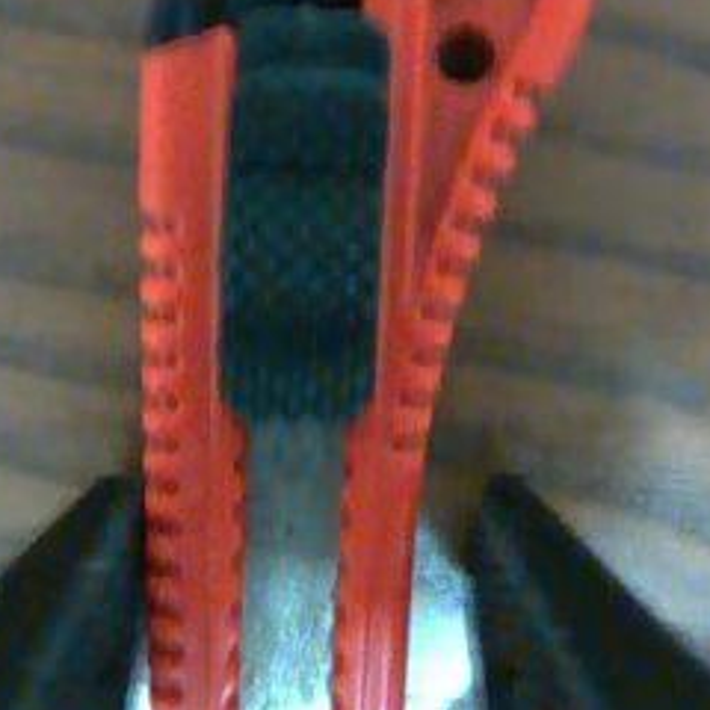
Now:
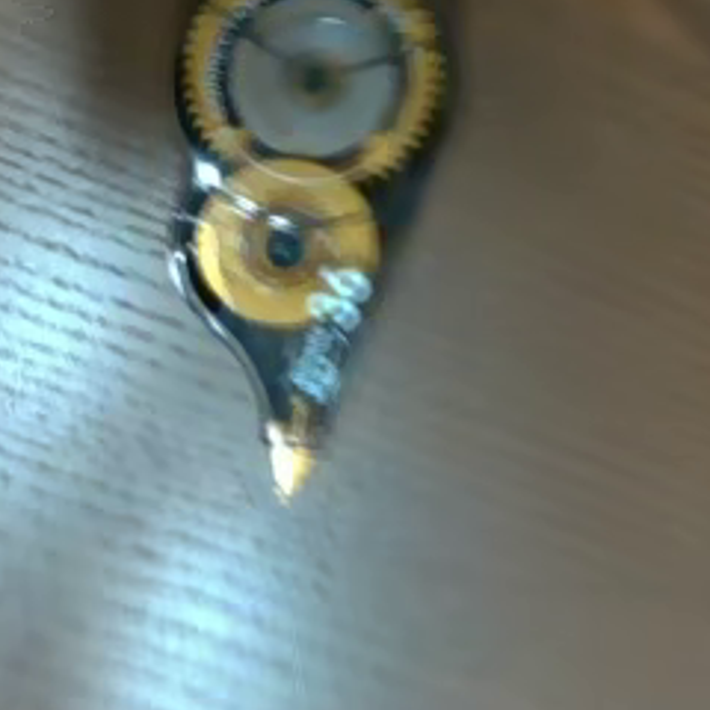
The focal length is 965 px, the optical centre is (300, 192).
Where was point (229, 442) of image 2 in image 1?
out of view
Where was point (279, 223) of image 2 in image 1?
out of view
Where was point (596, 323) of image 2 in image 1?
out of view
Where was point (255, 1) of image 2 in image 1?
out of view
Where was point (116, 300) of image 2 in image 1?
out of view
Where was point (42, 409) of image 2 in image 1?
out of view
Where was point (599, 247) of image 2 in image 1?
out of view
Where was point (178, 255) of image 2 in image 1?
out of view
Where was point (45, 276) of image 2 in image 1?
out of view
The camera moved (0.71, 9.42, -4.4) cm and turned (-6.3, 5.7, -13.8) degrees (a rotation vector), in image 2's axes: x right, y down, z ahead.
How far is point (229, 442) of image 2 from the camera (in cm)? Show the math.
In image 1: out of view, so can't triangulate
Depth by eye ≈ 17.7 cm
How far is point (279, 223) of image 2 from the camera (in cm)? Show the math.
In image 1: out of view, so can't triangulate
Depth by eye ≈ 15.4 cm
